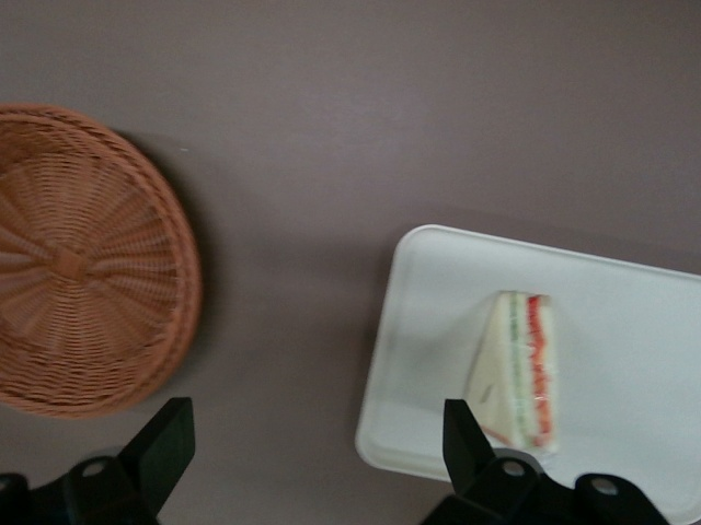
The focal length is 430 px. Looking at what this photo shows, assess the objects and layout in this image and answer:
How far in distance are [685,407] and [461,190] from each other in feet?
1.047

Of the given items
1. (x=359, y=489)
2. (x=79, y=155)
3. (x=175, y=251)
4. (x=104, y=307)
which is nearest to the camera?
(x=175, y=251)

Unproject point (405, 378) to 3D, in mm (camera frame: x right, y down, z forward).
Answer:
(54, 115, 441)

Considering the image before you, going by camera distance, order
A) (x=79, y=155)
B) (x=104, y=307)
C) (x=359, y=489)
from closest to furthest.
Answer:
(x=79, y=155), (x=104, y=307), (x=359, y=489)

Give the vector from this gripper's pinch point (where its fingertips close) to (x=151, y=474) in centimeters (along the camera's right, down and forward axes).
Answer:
(-4.4, 0.5, -4.7)

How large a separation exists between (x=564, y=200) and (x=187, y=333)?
37.1 cm

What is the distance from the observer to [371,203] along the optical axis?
0.410m

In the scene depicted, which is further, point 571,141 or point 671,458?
point 671,458

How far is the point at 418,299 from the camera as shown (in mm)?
424

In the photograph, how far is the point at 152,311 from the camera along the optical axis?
0.427m

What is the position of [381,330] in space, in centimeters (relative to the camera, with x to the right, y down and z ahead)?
(2.9, 6.4, 43.2)

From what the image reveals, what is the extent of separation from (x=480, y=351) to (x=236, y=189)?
0.291m

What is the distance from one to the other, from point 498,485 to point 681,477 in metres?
0.496

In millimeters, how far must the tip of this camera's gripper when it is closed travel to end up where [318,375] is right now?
291

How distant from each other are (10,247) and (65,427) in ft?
0.681

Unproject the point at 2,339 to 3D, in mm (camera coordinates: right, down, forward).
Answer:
(-363, 74, 438)

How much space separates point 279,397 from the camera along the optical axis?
0.454 m

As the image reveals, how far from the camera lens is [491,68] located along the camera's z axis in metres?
0.381

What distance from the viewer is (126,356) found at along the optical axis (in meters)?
0.441

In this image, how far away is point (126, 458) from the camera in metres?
0.112

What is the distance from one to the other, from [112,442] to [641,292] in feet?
1.910

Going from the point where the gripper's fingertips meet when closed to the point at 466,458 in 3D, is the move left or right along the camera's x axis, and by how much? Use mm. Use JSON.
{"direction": "right", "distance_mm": 43}

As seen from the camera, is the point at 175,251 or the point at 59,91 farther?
the point at 59,91

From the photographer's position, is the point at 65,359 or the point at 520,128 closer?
the point at 520,128

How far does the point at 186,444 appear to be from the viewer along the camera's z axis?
0.143 m

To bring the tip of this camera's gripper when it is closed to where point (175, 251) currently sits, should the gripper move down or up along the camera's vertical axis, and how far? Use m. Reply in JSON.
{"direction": "up", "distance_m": 0.067}

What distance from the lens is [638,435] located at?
1.438 feet
